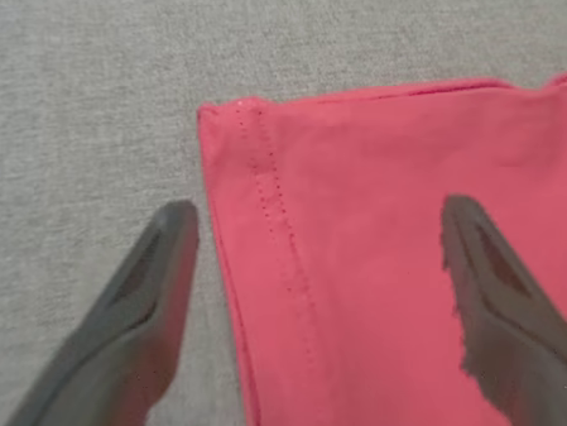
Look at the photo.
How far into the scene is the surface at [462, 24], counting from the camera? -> 8.2 in
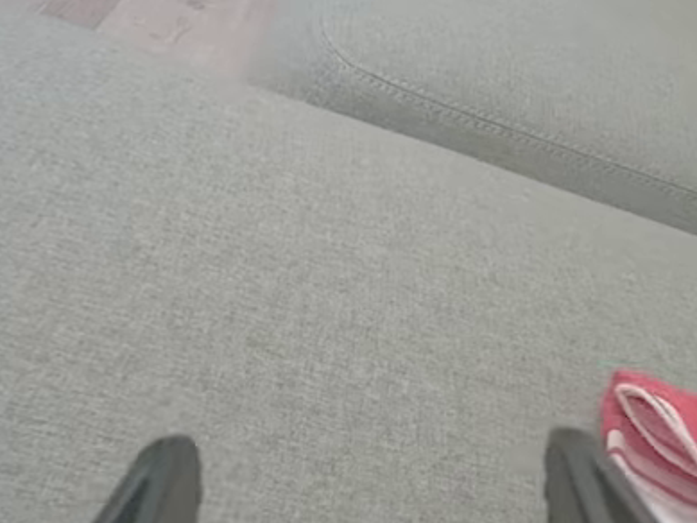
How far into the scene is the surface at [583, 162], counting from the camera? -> 24.5 in
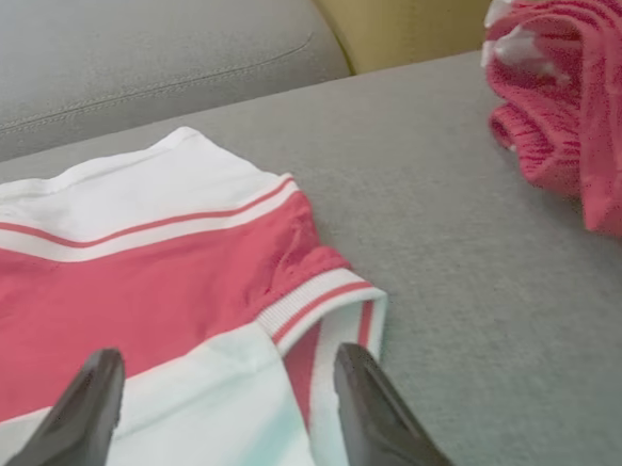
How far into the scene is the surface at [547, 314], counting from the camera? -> 7.4 in
